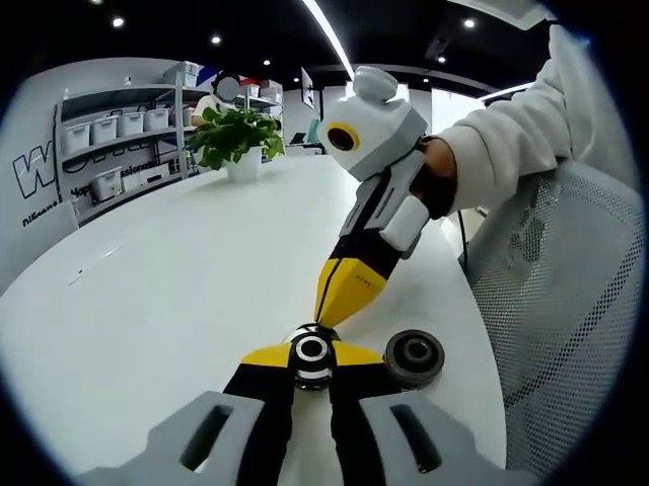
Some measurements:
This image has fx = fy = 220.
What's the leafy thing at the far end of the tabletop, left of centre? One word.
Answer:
plant
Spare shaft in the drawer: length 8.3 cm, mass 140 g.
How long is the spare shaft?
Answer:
The spare shaft is 8.3 cm long.
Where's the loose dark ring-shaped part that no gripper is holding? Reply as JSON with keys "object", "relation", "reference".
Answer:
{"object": "dark ring-shaped part", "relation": "on", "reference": "white table"}
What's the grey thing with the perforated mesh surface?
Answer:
a mesh chair back
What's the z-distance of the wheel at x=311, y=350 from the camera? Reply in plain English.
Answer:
The depth of the wheel at x=311, y=350 is 12.7 centimetres.
